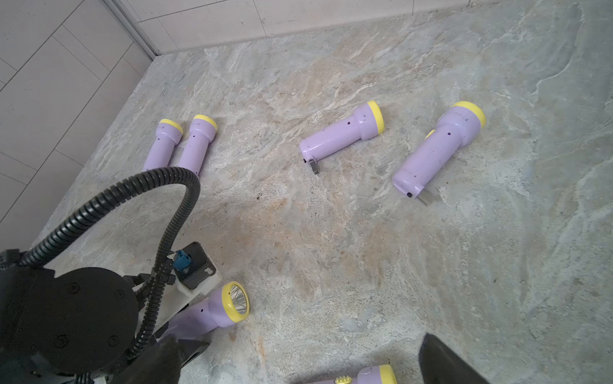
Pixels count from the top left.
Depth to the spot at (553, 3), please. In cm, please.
I'd say 40.5 centimeters.
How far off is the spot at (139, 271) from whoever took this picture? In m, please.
Estimated at 0.392 meters.
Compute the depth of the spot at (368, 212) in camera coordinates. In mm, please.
Roughly 327 millimeters from the viewpoint.
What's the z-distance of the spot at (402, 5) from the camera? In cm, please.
Looks like 49.7 centimeters.
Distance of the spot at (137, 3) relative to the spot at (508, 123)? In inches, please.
I'd say 34.3 inches.
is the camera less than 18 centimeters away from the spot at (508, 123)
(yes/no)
no
